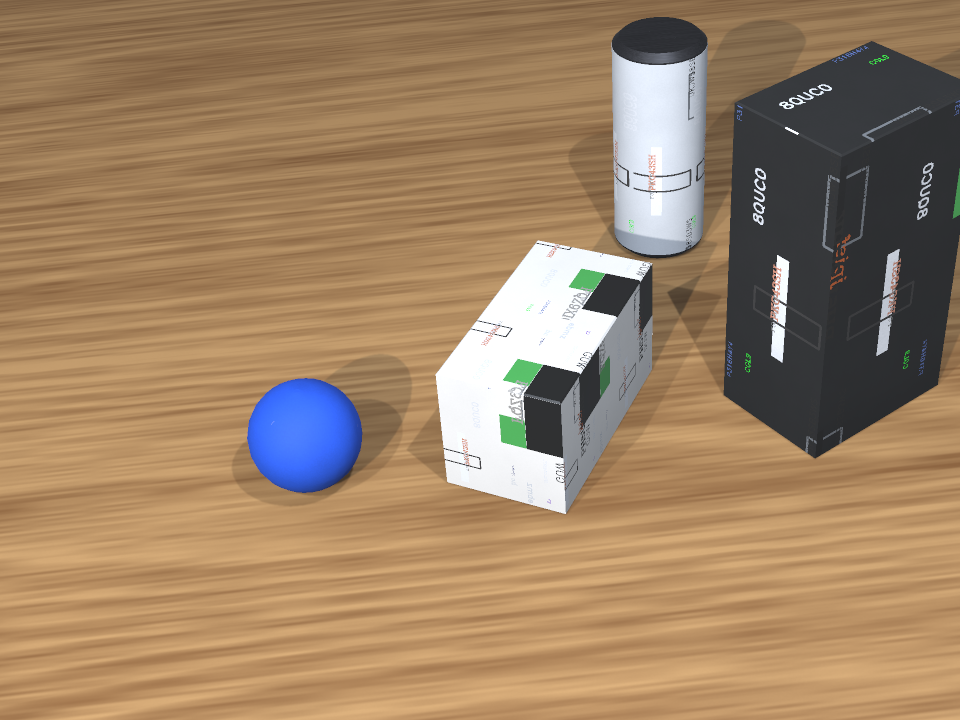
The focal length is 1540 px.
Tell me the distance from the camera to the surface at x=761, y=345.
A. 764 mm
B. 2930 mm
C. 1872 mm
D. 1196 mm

A.

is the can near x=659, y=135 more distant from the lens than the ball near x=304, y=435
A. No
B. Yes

B.

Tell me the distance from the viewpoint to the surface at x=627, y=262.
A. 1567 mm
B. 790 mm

B.

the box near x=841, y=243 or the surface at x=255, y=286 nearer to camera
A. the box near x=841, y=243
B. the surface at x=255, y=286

A.

